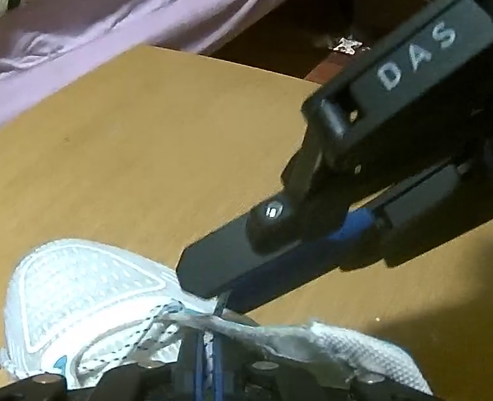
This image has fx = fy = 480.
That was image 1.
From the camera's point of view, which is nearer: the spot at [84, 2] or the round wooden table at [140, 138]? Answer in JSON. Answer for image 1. {"estimate": "round wooden table at [140, 138]"}
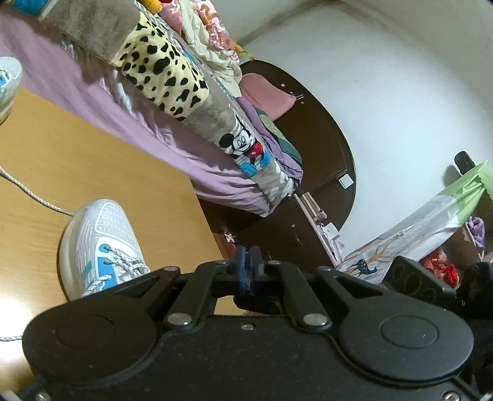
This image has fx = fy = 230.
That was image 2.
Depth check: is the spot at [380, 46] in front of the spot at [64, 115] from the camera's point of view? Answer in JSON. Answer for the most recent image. {"estimate": false}
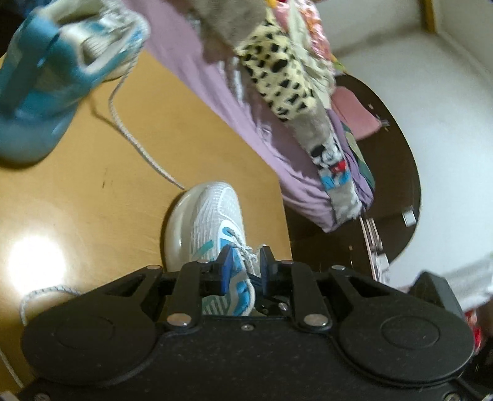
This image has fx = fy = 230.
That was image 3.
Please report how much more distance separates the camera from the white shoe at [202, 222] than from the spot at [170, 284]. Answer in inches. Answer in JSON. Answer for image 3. {"estimate_in": 5.4}
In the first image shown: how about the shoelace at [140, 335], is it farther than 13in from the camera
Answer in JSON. {"estimate": false}
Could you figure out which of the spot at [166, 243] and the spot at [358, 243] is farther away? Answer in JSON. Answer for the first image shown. {"estimate": "spot at [166, 243]"}
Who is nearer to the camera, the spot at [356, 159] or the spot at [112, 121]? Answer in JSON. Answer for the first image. {"estimate": "spot at [356, 159]"}
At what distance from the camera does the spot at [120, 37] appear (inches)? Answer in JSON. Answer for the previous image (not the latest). {"estimate_in": 12.1}
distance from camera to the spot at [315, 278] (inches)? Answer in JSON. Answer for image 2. {"estimate_in": 3.6}
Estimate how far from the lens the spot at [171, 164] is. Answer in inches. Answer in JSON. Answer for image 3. {"estimate_in": 11.4}
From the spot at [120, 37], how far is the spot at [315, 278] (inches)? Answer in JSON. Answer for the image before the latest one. {"estimate_in": 19.2}
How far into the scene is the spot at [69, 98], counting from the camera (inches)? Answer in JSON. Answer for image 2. {"estimate_in": 12.5}
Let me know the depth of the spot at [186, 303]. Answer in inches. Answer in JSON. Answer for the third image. {"estimate_in": 2.6}
